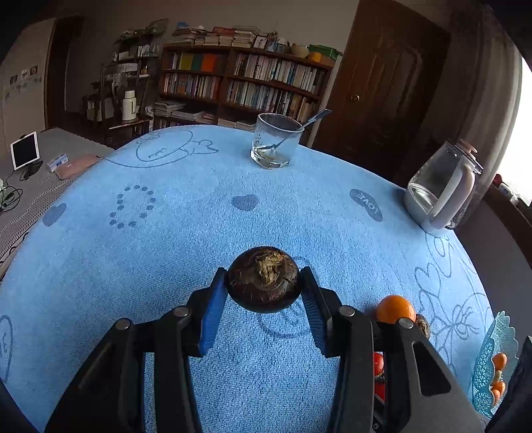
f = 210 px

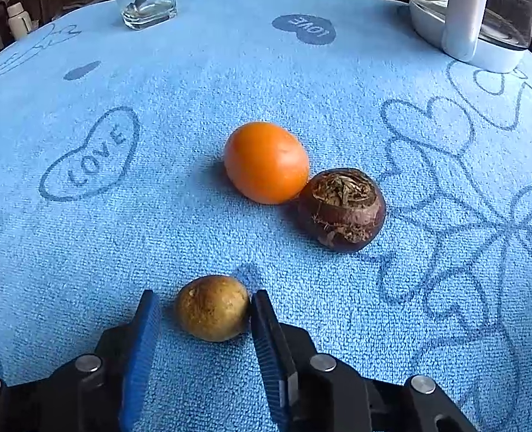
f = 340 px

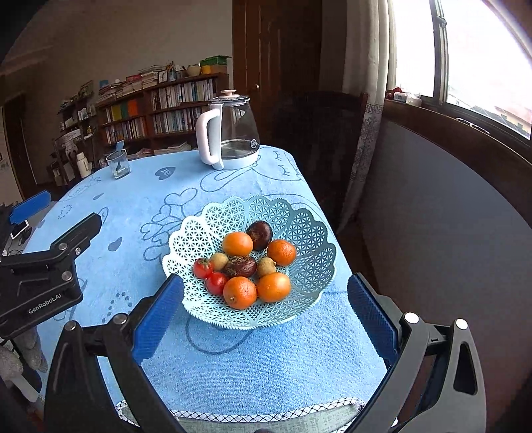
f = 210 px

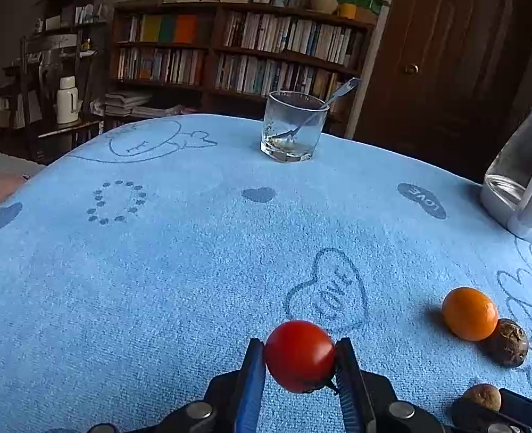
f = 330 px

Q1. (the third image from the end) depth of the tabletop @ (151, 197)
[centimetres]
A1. I'd say 16.4 centimetres.

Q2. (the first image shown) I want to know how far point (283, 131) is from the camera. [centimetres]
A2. 27.3 centimetres from the camera.

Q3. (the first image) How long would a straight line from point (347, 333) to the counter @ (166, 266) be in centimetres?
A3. Approximately 14.2 centimetres.

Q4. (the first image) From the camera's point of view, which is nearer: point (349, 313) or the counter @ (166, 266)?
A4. Point (349, 313) is nearer the lens.

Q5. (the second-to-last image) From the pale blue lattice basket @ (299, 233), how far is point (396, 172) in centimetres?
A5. Just about 74.7 centimetres.

